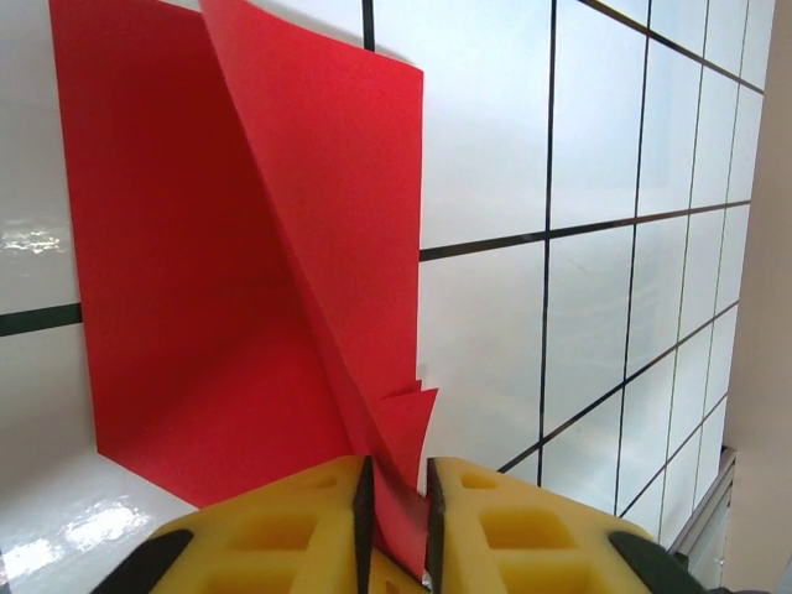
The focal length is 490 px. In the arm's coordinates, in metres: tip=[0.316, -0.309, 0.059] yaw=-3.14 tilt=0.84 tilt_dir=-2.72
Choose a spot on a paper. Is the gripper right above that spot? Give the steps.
Paper: at (236, 236)
Spot straight below the gripper: (268, 412)
Offset right in the picture ≈ -0.007 m
Offset up in the picture ≈ 0.045 m
Picture right, in the arm's axes = (cos(yaw), sin(yaw)) = (cos(-3.14), sin(-3.14)) = (-1.000, -0.002)
Picture up, in the arm's axes = (-sin(yaw), cos(yaw)) = (0.002, -1.000)
Move = offset right · picture right + offset up · picture up = -0.007 · (-1.000, -0.002) + 0.045 · (0.002, -1.000) = (0.007, -0.045) m
New position = tip + move = (0.316, -0.309) + (0.007, -0.045) = (0.323, -0.354) m
Length of the move = √(0.007² + (-0.045)²) = 0.046 m
Lined up (within 0.02 m)? 0.046 ≥ 0.02, so no
